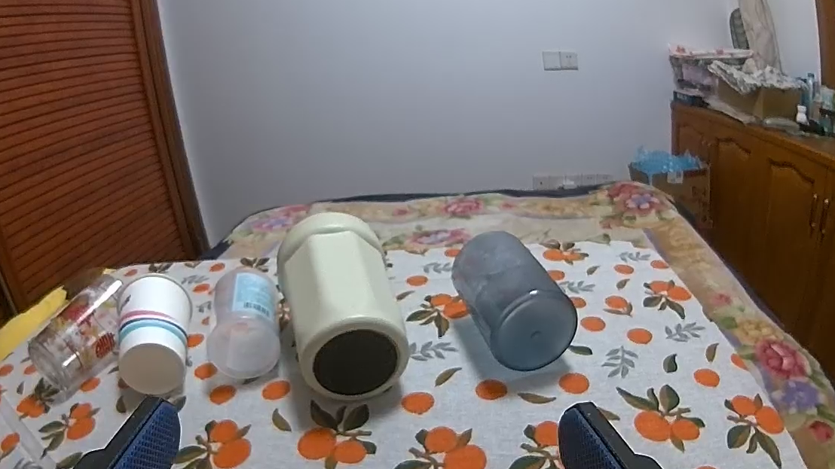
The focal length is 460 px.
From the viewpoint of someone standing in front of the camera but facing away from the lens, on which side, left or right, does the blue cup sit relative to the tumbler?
Right
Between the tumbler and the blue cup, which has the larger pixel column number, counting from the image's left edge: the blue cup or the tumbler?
The blue cup
